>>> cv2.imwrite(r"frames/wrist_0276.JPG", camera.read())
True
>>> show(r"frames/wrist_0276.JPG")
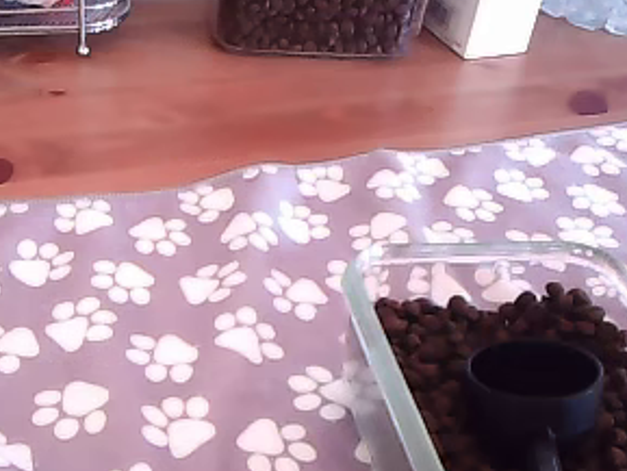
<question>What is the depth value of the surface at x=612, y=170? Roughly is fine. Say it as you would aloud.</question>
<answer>sixty centimetres</answer>
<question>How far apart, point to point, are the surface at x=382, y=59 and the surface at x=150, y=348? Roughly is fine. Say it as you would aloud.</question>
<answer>thirty-five centimetres</answer>
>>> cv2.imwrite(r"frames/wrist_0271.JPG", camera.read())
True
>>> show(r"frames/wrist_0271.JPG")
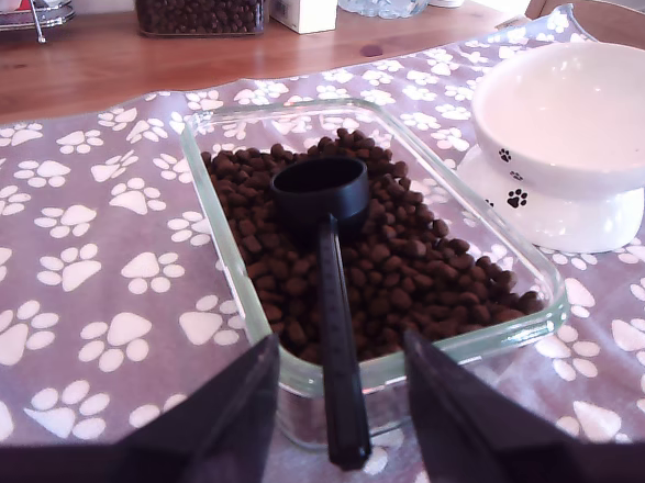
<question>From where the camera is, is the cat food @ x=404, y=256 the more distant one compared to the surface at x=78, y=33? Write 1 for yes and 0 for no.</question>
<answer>0</answer>
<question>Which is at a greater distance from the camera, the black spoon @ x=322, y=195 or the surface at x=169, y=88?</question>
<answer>the surface at x=169, y=88</answer>
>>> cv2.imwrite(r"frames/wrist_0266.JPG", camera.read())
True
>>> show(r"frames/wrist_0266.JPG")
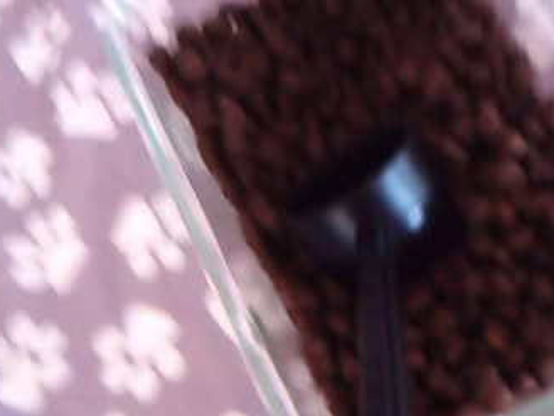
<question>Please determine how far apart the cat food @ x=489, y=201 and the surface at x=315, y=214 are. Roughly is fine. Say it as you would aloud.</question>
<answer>five centimetres</answer>
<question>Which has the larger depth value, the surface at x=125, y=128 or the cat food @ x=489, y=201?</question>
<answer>the surface at x=125, y=128</answer>
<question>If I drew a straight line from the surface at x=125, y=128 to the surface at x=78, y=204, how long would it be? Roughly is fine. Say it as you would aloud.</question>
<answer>three centimetres</answer>
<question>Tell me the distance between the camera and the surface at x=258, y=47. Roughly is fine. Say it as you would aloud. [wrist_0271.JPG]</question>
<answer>fifty-four centimetres</answer>
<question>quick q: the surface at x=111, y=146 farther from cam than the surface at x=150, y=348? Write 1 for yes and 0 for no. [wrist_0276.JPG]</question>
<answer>1</answer>
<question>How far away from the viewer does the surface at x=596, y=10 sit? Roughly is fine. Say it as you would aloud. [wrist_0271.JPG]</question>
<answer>sixty-nine centimetres</answer>
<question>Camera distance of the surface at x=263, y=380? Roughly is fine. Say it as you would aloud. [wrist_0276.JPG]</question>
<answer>forty-one centimetres</answer>
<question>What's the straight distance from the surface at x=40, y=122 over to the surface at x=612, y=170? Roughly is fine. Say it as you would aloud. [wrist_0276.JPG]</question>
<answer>thirty-three centimetres</answer>
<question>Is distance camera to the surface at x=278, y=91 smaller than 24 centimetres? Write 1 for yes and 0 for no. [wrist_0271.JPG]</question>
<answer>0</answer>
